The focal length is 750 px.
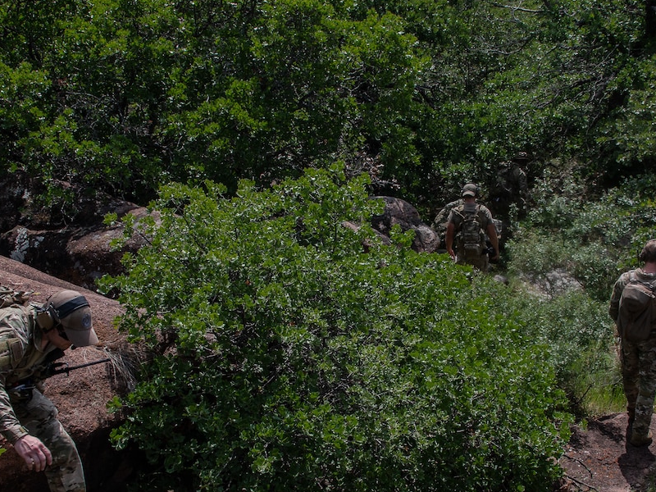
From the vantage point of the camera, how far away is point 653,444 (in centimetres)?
690

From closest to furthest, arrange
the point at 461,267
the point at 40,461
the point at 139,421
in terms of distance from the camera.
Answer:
the point at 40,461 → the point at 139,421 → the point at 461,267

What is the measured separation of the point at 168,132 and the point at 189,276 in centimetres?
411

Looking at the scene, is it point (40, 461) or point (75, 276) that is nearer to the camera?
point (40, 461)

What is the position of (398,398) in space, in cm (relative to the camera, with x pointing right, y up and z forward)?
(47, -100, 484)

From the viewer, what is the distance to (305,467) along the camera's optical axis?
454 centimetres

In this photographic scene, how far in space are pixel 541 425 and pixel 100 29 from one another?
22.7 ft

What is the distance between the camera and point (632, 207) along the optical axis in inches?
417

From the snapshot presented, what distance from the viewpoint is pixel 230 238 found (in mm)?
5331

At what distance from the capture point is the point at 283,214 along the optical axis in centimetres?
699

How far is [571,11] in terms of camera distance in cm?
1292

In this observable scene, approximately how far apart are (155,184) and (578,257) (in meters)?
5.71

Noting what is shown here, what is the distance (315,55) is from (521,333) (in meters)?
4.81

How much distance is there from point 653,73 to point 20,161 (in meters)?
9.05

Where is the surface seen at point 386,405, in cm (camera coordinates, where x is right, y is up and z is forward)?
(38, -103, 476)

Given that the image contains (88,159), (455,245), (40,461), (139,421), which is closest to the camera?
(40,461)

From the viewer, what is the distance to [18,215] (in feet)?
29.5

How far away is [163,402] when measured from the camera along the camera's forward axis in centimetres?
506

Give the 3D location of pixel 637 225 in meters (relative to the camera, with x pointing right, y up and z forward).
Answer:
(4.31, 0.28, 10.38)

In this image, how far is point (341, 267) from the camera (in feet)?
18.0

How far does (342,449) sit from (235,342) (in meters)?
1.11

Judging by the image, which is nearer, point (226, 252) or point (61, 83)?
point (226, 252)

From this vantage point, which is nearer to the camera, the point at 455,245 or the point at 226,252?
the point at 226,252
